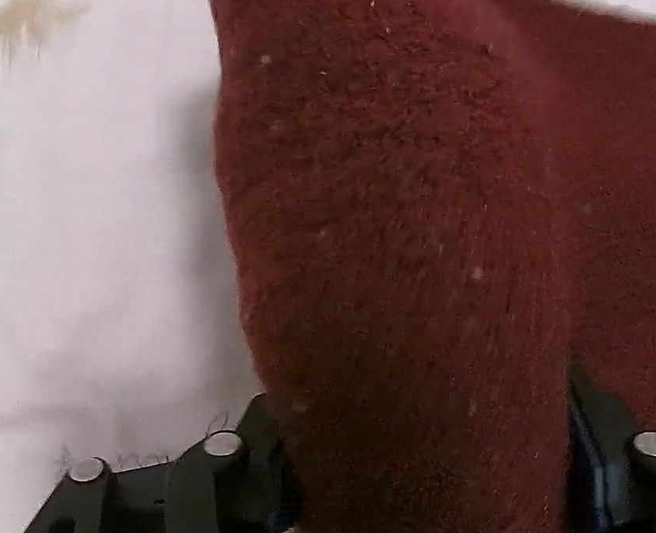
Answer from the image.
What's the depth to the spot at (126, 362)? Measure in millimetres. Roughly 152 millimeters.
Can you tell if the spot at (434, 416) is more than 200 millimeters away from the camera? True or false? False.
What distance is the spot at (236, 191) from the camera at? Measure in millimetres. Roughly 96 millimeters.
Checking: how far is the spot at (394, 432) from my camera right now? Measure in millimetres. Roughly 77 millimeters.
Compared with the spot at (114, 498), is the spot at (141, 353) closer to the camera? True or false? False.
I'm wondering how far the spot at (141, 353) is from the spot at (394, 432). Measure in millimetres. Roughly 106 millimeters.
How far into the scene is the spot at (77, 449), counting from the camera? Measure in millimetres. Roughly 142 millimeters.
